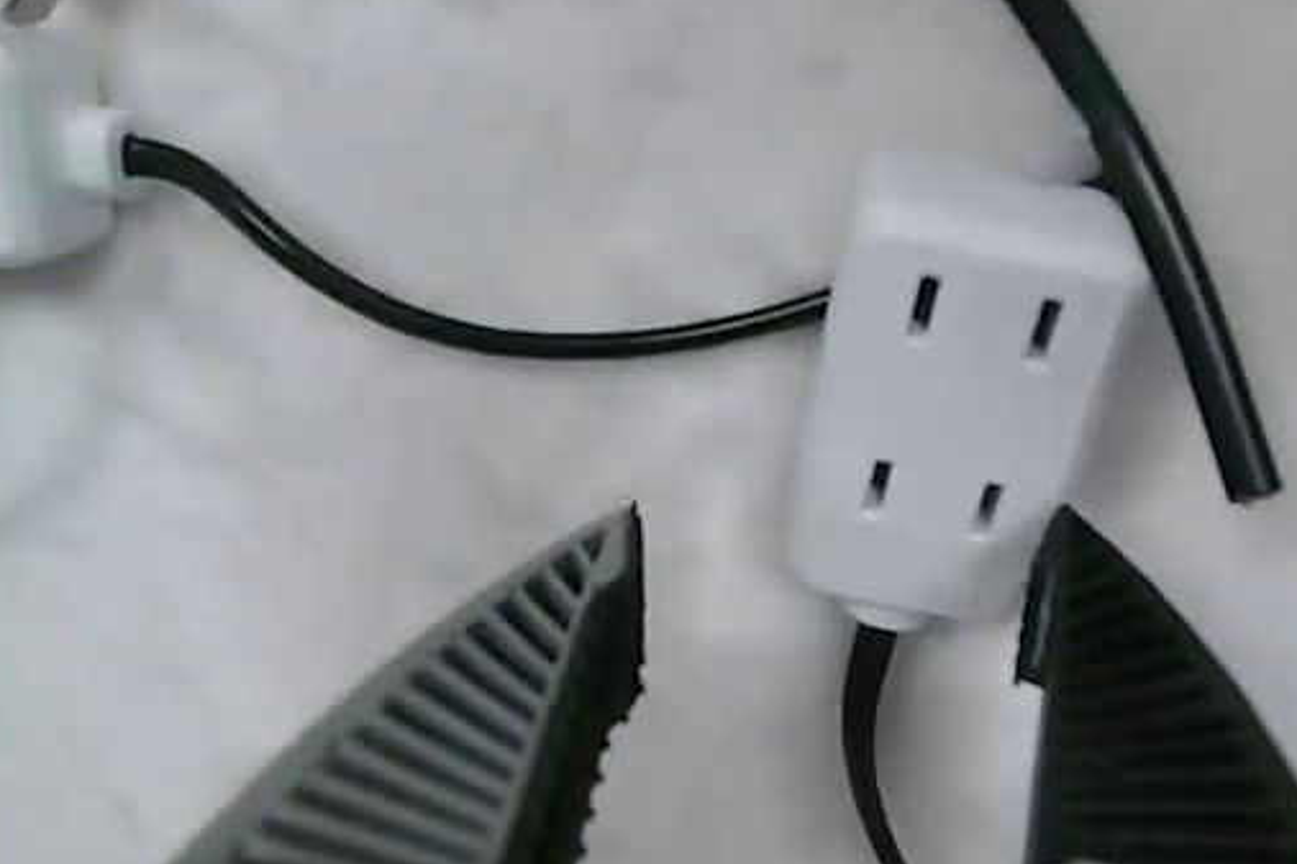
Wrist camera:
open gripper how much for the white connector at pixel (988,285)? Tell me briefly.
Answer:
I'd estimate 0.029 m.
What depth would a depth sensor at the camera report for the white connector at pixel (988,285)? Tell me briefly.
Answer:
It's roughly 0.121 m from the lens.
